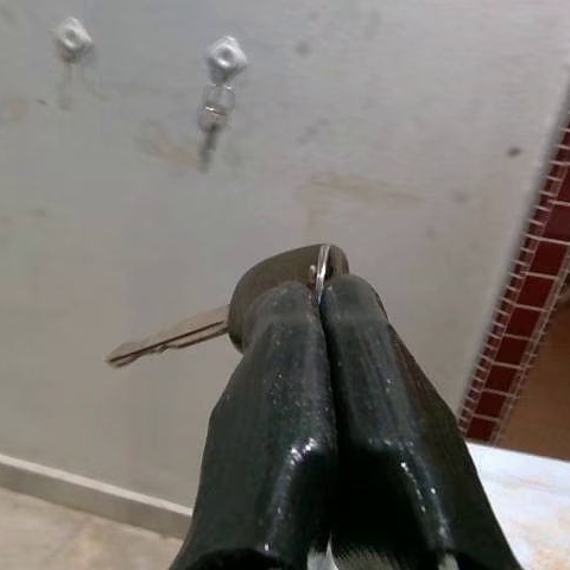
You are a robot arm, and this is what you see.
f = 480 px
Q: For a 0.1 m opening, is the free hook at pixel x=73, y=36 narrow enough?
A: yes
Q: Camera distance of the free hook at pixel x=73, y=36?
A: 70.8 cm
